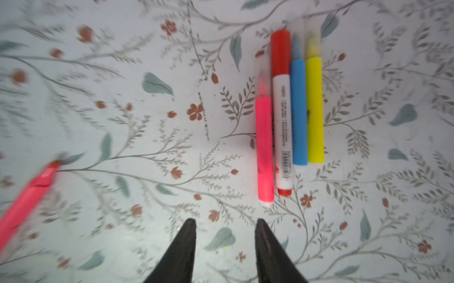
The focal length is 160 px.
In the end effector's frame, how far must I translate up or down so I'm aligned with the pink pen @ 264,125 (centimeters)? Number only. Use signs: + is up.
3
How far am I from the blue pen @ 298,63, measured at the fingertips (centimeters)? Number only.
14
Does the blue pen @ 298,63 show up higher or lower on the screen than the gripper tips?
higher
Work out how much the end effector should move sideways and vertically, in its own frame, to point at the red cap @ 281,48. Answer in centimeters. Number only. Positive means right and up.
[5, 9]
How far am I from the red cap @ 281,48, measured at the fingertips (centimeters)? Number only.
15
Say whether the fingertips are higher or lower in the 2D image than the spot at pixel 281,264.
higher
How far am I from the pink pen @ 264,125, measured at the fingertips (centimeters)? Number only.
9
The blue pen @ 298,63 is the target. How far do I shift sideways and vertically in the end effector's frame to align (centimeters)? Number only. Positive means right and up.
[7, 8]
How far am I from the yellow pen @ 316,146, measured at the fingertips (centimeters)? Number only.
11
